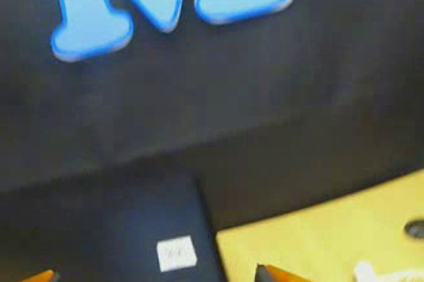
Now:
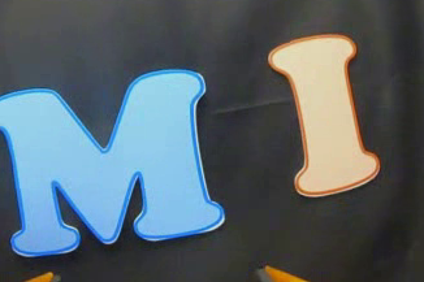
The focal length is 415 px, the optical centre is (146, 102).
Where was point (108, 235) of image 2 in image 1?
[166, 20]
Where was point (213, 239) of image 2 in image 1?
[285, 21]
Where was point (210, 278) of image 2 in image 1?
[286, 72]
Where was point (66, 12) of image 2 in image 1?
out of view
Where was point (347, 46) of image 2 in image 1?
out of view
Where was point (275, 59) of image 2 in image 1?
out of view
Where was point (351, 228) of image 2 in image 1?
out of view
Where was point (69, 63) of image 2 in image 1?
out of view
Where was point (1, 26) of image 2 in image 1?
out of view
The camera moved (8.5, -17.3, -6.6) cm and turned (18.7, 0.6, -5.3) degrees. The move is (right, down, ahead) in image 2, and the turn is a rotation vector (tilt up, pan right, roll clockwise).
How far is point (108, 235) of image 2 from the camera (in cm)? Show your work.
Match in image 1: (166, 20)
Lens distortion: too large to triangulate
Depth by eye ≈ 60.2 cm
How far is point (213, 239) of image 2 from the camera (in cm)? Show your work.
Match in image 1: (285, 21)
Lens distortion: too large to triangulate
Depth by eye ≈ 60.9 cm
